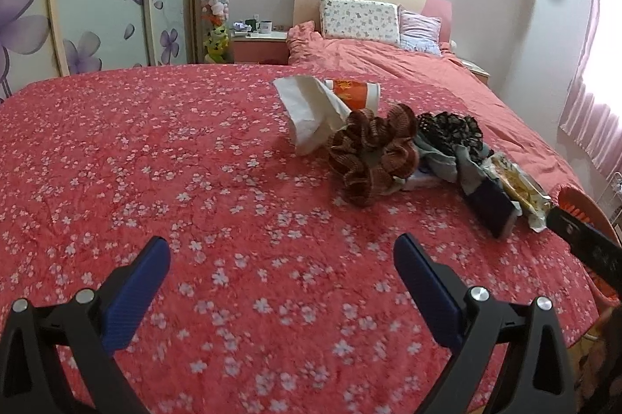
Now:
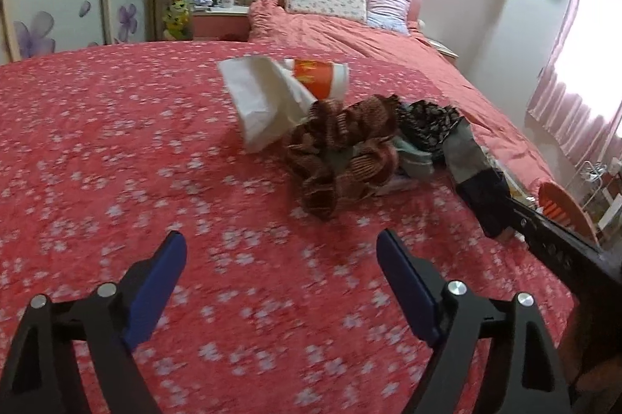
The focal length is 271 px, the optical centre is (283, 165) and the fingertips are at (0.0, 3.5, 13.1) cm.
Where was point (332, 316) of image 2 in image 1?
[365, 281]
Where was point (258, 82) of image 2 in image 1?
[305, 97]
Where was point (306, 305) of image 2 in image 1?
[344, 271]
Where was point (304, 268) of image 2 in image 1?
[343, 243]
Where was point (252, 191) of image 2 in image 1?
[301, 184]
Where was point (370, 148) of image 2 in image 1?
[395, 146]
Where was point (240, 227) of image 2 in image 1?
[291, 211]
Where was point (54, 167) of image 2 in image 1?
[124, 162]
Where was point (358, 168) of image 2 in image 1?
[387, 162]
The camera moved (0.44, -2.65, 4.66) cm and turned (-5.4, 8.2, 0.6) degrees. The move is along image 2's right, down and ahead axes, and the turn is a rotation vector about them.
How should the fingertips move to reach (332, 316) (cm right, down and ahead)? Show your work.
Same point in image 1: (365, 281)
Lens distortion: too large to triangulate
Estimated depth ≈ 14.8 cm
Right of the camera ≈ 3.0 cm
Down from the camera ≈ 9.4 cm
From the fingertips = (right, down, depth) - fingertips = (3.0, 9.4, 14.8) - (0.0, 3.5, 13.1) = (3.0, 5.9, 1.7) cm
Would closing now pinch that exact spot? no
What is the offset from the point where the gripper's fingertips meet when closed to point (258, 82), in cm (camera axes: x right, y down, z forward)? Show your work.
Same point in image 1: (305, 97)
Lens distortion: small
With the camera's turn undone = (305, 97) rotated by (5.4, -8.2, -0.6) degrees = (265, 69)
Parallax in y = 69 - 82 = -13 px
Pixels from centre = 69 - 165 = -96 px
Depth = (focal length × move down - pixels from centre × move ahead) / parallax = (271 × (-2.65) - (-96) × 4.66) / (-13) = (-718.15 - (-447.36)) / (-13) = -270.79 / (-13) = 20.8 cm
Right of the camera ≈ -2.0 cm
Down from the camera ≈ -6.6 cm
From the fingertips = (right, down, depth) - fingertips = (-2.0, -6.6, 20.8) - (0.0, 3.5, 13.1) = (-2.0, -10.1, 7.7) cm
Would closing now pinch that exact spot? no
